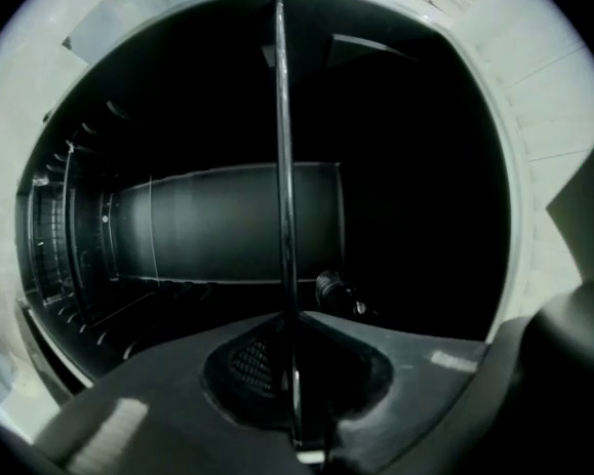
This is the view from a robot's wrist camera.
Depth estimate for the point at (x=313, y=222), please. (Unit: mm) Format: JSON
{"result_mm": 360}
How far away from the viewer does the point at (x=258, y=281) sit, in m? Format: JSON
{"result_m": 0.358}
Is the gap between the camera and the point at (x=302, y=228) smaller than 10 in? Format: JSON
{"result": false}
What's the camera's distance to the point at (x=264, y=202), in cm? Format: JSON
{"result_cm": 34.4}
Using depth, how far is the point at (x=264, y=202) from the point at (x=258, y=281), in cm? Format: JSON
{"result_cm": 18.8}
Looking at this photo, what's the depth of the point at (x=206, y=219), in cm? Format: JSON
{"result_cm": 33.8}
